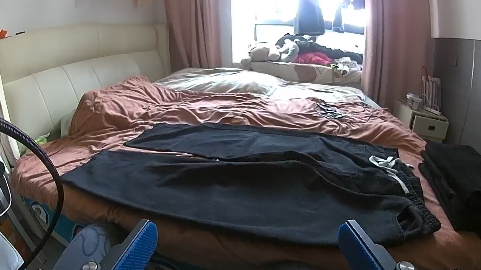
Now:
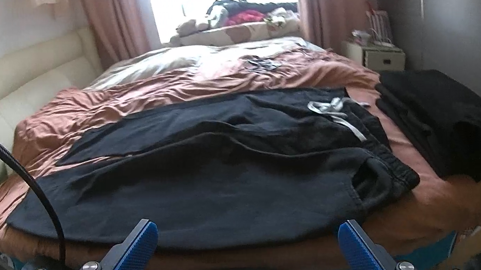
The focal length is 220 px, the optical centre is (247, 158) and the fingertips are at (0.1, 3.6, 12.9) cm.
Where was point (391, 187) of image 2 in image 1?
[422, 226]
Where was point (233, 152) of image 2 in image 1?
[314, 181]
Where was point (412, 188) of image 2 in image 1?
[434, 231]
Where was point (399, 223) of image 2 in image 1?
[421, 253]
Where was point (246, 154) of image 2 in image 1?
[325, 185]
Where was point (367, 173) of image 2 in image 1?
[407, 215]
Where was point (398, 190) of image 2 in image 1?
[425, 230]
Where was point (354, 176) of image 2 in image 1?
[399, 215]
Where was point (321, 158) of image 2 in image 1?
[377, 200]
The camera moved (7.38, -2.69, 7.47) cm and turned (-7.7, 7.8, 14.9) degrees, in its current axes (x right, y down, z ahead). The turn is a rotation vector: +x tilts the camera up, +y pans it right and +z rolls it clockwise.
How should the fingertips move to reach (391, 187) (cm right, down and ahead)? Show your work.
Same point in image 1: (422, 226)
Lens distortion: too large to triangulate
Depth ≈ 19.4 cm
Right of the camera ≈ 15.2 cm
Down from the camera ≈ 3.1 cm
From the fingertips = (right, down, depth) − fingertips = (15.2, 3.1, 19.4) − (0.1, 3.6, 12.9) = (15.1, -0.5, 6.5) cm
Would closing now pinch that exact spot? no
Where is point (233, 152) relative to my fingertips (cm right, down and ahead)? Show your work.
Same point in image 1: (314, 181)
Lens distortion: small
Without the rotation = (314, 181) rotated by (7.7, -7.8, -14.9) degrees = (282, 138)
Shift in x = 282 − 233 = 49 px
Pixels from centre = 282 − 247 = 35 px
Depth = (focal length × move right − pixels from centre × move ahead) ÷ shift = (220 × 7.38 − 35 × 7.47) ÷ 49 = (1623.6 − 261.45) ÷ 49 = 1362.15 ÷ 49 = 27.8 cm
Right of the camera = (x − centre x) × depth ÷ focal length = (233 − 247) × 27.8 ÷ 220 = -1.8 cm
Down from the camera = (y − centre y) × depth ÷ focal length = (152 − 158) × 27.8 ÷ 220 = -0.8 cm
From the fingertips = (right, down, depth) − fingertips = (-1.8, -0.8, 27.8) − (0.1, 3.6, 12.9) = (-1.9, -4.4, 14.9) cm
Would closing now pinch that exact spot? no
